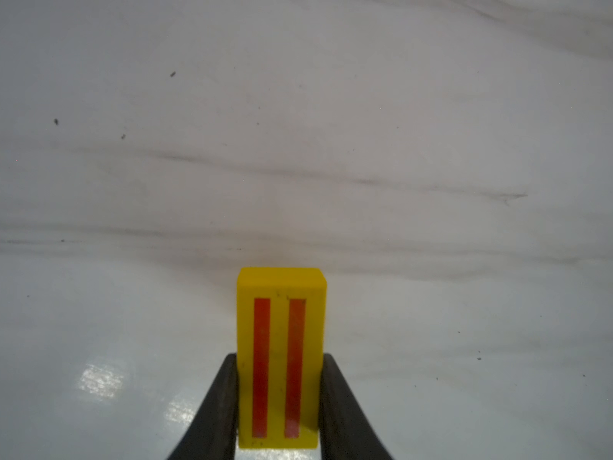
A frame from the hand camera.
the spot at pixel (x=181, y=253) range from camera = 11 cm
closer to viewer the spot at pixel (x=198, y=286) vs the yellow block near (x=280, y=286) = the yellow block near (x=280, y=286)
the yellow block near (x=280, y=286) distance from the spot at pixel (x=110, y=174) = 9 cm
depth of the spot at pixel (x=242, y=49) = 11 cm
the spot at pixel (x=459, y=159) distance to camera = 15 cm
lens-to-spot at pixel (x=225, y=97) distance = 11 cm
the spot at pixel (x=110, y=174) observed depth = 10 cm
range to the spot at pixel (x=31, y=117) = 9 cm
